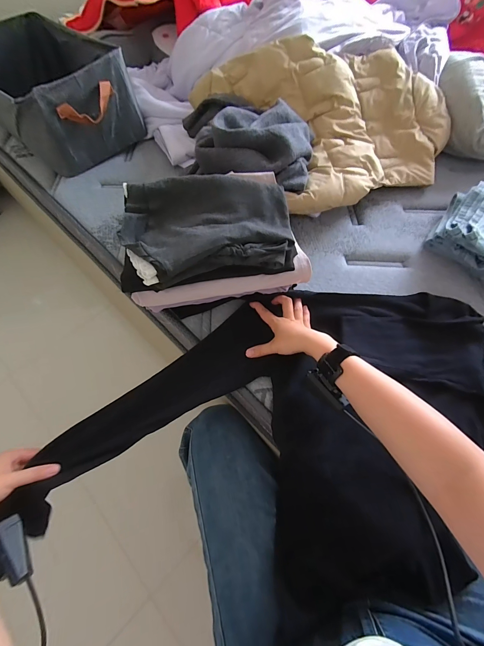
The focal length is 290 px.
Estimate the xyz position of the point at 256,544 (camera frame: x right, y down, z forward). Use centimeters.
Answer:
(2.2, 32.6, 43.0)

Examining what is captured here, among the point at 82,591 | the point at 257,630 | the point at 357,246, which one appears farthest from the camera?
the point at 82,591

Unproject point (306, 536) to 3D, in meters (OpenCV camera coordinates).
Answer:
(0.091, 0.299, 0.410)

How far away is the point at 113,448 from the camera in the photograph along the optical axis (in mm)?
444

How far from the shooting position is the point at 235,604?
41.3 cm

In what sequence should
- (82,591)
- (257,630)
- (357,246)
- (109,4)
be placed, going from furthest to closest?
(109,4) → (82,591) → (357,246) → (257,630)

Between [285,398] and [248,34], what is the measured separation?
3.087 feet

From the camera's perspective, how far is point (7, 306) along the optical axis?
1523 millimetres

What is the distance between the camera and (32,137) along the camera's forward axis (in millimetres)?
689

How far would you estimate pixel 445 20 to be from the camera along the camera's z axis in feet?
2.85

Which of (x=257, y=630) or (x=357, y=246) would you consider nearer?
(x=257, y=630)

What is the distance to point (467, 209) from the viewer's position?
24.56 inches

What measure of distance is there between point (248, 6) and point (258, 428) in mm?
1131

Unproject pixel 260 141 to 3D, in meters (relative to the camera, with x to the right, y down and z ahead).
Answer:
(0.036, -0.350, 0.562)

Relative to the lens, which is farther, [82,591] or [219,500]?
[82,591]

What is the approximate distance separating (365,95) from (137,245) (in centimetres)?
70.6

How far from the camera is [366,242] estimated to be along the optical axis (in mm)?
638

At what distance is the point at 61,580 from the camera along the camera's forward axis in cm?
68.2

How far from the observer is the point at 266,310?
52.8 centimetres

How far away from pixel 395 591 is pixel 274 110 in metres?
0.88

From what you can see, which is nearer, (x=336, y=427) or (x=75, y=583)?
(x=336, y=427)

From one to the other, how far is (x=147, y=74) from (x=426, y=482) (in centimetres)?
123.2

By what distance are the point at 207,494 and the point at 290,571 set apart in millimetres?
156
